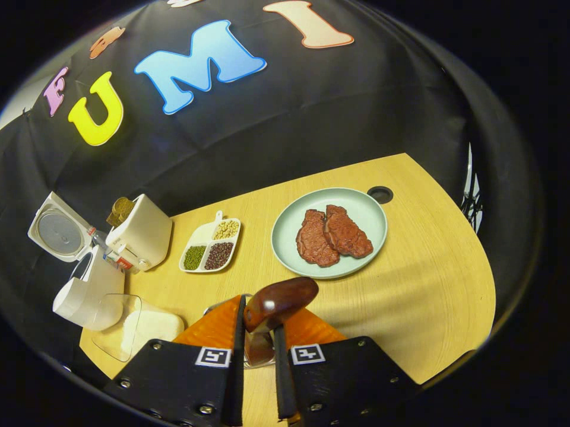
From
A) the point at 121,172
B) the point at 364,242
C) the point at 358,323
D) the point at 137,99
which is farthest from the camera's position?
the point at 121,172

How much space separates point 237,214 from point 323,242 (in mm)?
280

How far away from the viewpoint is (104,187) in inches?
21.50

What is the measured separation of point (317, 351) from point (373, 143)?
1.982ft

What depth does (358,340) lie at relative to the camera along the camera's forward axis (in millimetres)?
71

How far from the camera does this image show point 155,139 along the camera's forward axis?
1.657 ft

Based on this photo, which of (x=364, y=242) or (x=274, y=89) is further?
(x=274, y=89)

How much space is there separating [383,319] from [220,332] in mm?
246

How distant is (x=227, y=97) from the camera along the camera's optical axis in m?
0.440

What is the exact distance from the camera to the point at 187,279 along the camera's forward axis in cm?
40.0

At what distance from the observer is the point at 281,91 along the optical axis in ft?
1.404

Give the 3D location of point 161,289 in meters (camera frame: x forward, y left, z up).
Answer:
(0.398, 0.325, -0.236)

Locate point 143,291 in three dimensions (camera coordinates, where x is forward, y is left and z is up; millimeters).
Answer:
(408, 407, -266)

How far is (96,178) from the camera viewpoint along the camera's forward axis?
503 mm

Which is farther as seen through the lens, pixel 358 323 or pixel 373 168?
pixel 373 168

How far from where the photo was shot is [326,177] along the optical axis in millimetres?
497

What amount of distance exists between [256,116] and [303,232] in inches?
15.47
